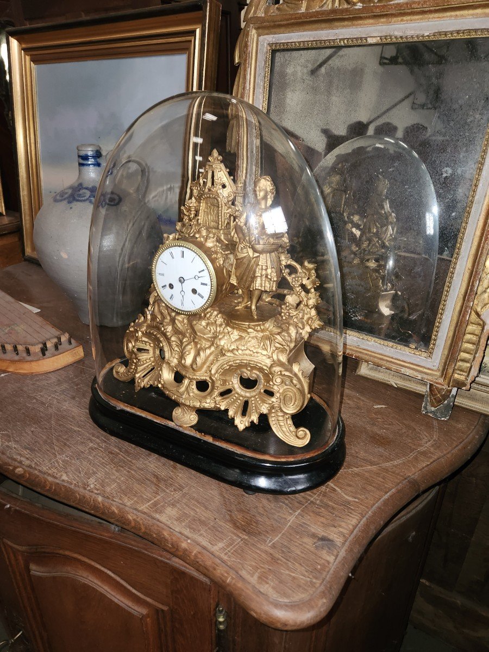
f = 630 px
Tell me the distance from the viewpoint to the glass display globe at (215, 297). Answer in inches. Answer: 30.7 in.
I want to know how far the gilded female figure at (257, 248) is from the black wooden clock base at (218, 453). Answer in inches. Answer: 10.1 in.
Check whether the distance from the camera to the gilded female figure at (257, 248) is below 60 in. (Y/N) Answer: Y.
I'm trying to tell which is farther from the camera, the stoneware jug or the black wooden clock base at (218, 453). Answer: The stoneware jug.
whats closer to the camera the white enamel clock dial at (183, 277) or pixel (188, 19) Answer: The white enamel clock dial at (183, 277).
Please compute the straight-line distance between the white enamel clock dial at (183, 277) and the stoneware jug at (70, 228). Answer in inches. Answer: 13.5 in.
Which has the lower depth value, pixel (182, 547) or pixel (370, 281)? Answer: Pixel (182, 547).
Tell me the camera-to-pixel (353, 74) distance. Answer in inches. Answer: 34.7 in.
